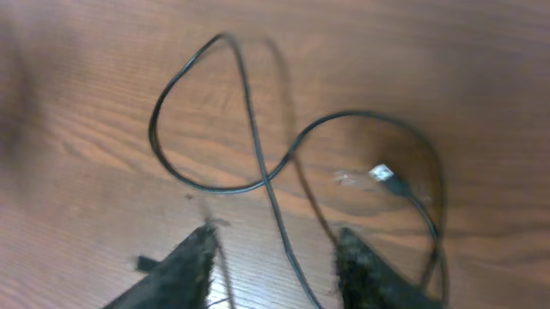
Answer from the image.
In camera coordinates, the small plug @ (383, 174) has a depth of 10 inches.
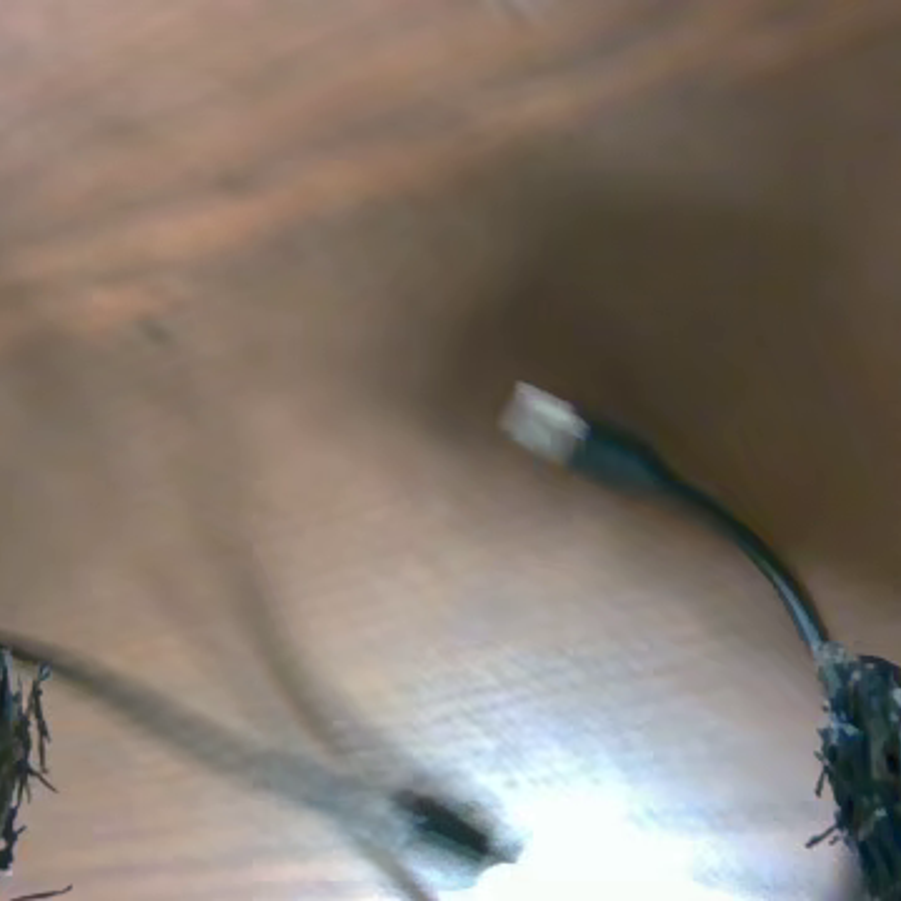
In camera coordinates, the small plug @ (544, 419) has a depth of 8 inches.
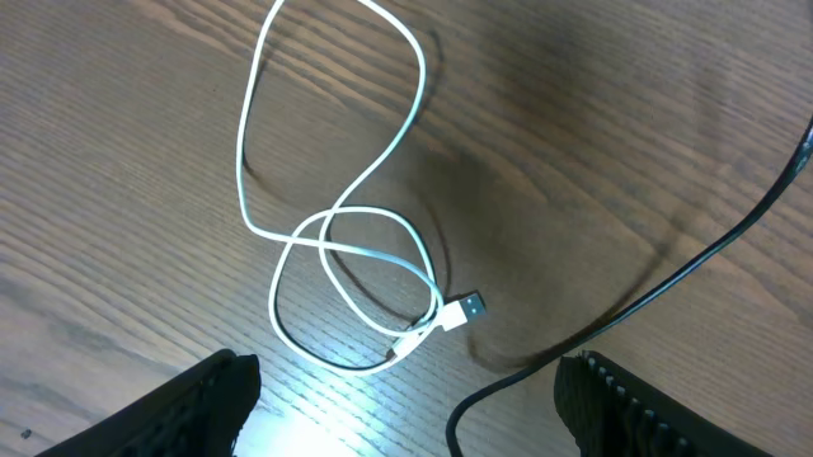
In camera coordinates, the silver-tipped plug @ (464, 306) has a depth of 10 inches.
